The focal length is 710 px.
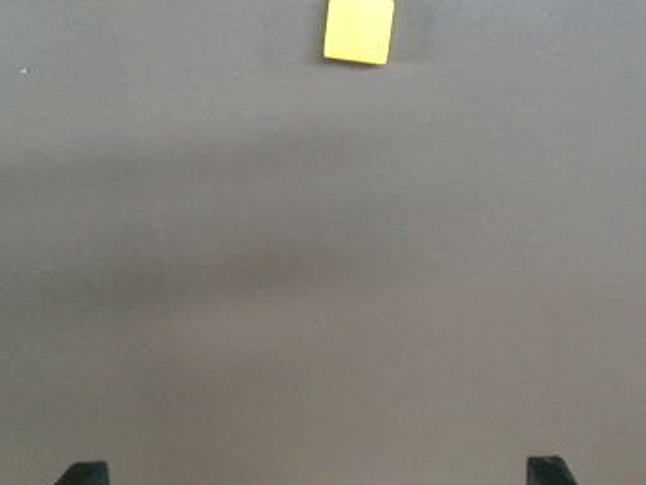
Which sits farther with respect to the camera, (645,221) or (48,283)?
(48,283)

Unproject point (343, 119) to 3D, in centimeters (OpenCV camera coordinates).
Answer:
(1.9, -10.7, 60.7)

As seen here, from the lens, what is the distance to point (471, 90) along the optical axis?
591 mm

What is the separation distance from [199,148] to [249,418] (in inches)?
10.58

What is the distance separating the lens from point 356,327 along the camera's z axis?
26.20 inches

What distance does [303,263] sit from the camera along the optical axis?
25.57 inches

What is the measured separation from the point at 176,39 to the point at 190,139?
0.086 meters

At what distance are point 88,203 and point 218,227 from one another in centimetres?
11.8

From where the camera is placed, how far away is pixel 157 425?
713 mm

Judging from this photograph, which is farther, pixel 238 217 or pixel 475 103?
pixel 238 217

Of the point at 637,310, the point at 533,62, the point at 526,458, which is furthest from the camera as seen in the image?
the point at 526,458

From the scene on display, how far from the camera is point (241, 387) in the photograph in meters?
0.693

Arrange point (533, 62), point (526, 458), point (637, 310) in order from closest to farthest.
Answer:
point (533, 62) < point (637, 310) < point (526, 458)

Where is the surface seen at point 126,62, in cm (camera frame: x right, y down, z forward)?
(-16.7, -15.4, 60.6)

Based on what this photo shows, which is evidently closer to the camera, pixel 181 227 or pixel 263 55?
pixel 263 55

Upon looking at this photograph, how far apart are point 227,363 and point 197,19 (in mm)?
318

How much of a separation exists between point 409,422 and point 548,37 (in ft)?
1.250

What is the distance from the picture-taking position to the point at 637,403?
2.193ft

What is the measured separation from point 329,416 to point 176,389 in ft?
0.494

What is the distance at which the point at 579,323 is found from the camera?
0.648 metres

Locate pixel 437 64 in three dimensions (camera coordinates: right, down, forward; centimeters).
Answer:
(9.7, -15.1, 58.7)

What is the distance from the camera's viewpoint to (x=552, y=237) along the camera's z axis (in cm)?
62.5

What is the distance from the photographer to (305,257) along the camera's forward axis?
0.648 m
